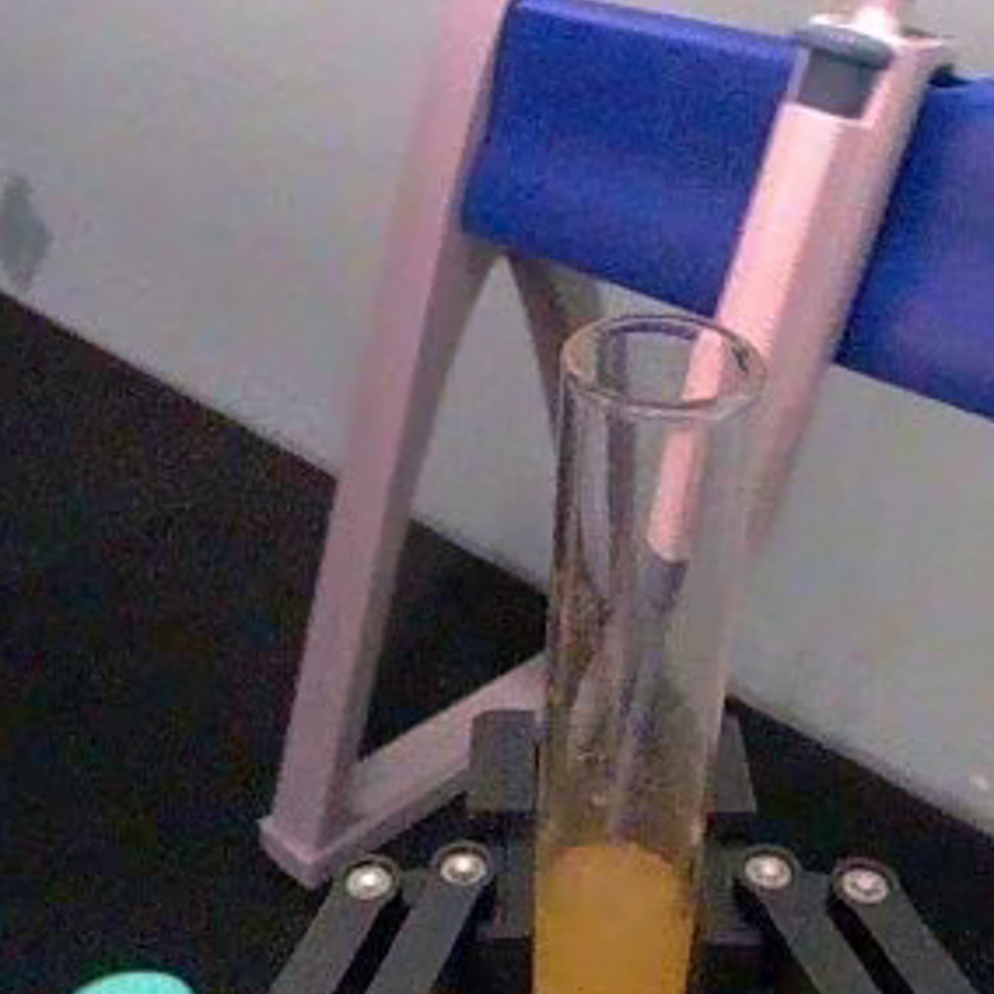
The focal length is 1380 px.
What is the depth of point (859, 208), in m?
0.285
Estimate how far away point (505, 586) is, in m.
0.584
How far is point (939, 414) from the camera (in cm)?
44.2
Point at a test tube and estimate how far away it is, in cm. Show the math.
Position in the image: (645, 656)
Edges: (552, 669), (726, 679)
Span in the image = √((726 − 552)² + (679 − 669)²) = 174 px
Actual span ≈ 1.6 cm
Distance from the camera = focal length × actual span / span in the image = 1380 × 1.6 / 174 = 12.7 cm
